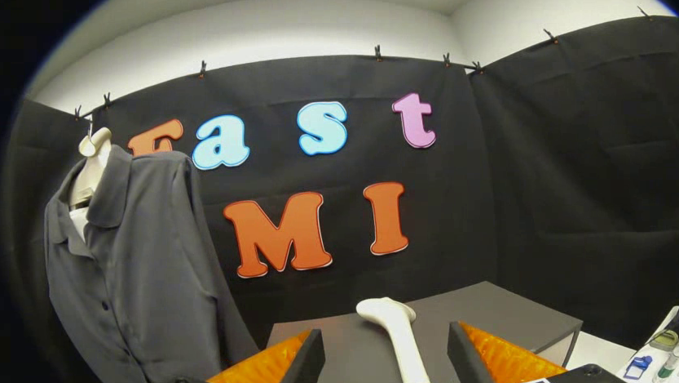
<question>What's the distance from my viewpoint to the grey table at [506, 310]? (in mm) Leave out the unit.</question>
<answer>379</answer>
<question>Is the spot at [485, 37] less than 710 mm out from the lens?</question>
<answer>no</answer>
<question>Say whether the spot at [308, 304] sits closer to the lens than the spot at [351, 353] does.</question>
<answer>no</answer>
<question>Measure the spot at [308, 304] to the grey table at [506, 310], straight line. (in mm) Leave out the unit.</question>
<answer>815</answer>
